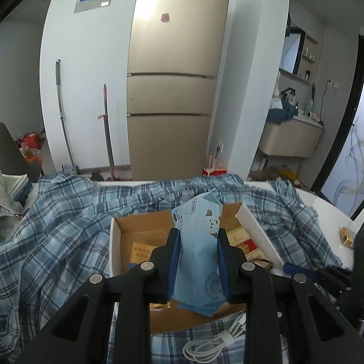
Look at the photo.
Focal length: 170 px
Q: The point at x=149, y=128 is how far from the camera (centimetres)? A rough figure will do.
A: 101 centimeters
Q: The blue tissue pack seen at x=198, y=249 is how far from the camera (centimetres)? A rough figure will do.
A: 10 centimeters
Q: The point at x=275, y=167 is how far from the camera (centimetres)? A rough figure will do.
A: 207 centimeters
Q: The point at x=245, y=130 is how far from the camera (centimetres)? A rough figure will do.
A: 122 centimeters
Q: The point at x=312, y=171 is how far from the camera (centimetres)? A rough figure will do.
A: 168 centimeters
